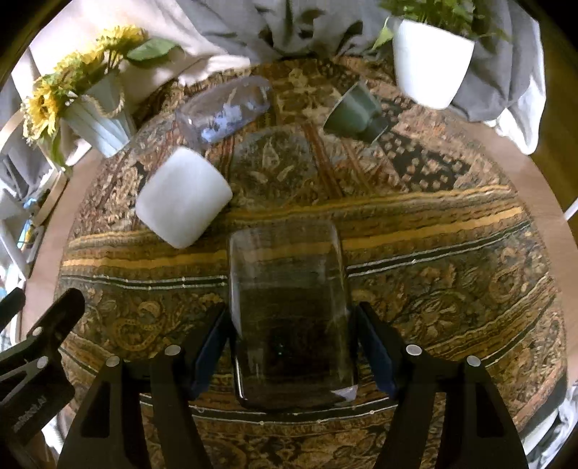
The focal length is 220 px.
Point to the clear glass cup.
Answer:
(289, 314)

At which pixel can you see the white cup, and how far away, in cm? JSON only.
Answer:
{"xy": [184, 202], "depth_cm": 14.8}

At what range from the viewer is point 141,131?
33.8 centimetres

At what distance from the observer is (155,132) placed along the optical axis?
315 mm

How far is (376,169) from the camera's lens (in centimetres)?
20.4

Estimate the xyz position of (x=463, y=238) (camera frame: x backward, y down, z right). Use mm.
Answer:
(-157, -8, 155)

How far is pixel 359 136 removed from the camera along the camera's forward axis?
0.212m

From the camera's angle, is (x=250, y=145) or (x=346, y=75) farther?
(x=346, y=75)

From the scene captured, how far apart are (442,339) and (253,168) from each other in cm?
23.4

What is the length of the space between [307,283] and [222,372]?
0.097 meters

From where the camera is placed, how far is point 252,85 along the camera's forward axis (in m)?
0.227

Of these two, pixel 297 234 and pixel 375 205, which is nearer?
pixel 297 234

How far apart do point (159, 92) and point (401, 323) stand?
1.963 ft

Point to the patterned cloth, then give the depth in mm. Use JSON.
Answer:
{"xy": [452, 274], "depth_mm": 145}

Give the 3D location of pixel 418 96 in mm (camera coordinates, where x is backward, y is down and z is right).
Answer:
(-264, -253, 214)

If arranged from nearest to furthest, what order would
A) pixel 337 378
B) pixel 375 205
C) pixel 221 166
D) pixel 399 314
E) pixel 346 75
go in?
pixel 337 378
pixel 399 314
pixel 375 205
pixel 221 166
pixel 346 75

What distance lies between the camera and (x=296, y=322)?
0.094 meters

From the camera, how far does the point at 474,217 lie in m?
0.165

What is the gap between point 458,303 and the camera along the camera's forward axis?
134 millimetres

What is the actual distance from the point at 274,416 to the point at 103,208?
339mm
